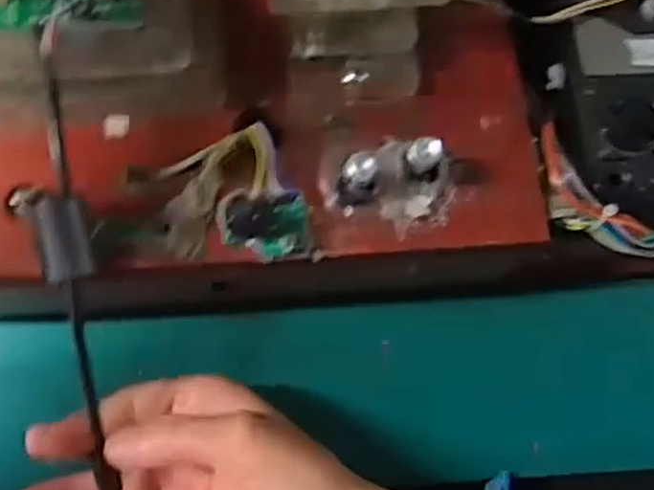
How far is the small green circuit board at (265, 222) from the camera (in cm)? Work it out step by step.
Edges: (217, 224), (310, 224)
Actual size: about 3.5 cm
Size in pixels = 310 - 217 = 93 px
Focal length: about 730 px
Distance from the camera = focal length * actual size / size in pixels = 730 * 3.5 / 93 = 27.5 cm
